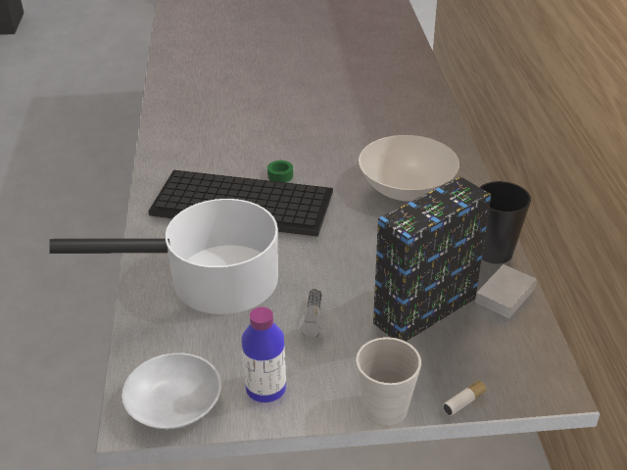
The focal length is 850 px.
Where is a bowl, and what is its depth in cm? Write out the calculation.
Position in the image: (171, 391)
Opposite edges: (122, 390), (219, 390)
Size in pixels = 219 − 122 = 97 px
Actual size ≈ 12.9 cm
Depth = focal length × actual size / size in pixels = 850 × 12.9 / 97 = 113.0 cm
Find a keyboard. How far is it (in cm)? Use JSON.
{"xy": [274, 196], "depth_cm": 148.8}
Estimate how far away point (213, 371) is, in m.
1.149
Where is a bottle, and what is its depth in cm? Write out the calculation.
Position in the image: (264, 357)
Opposite edges: (243, 355), (284, 353)
Size in pixels = √((284 − 243)² + (355 − 353)²) = 41 px
Actual size ≈ 5.3 cm
Depth = focal length × actual size / size in pixels = 850 × 5.3 / 41 = 109.9 cm
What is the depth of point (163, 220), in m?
1.462
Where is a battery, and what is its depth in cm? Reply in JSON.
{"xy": [464, 398], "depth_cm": 112.0}
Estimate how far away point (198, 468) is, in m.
1.826
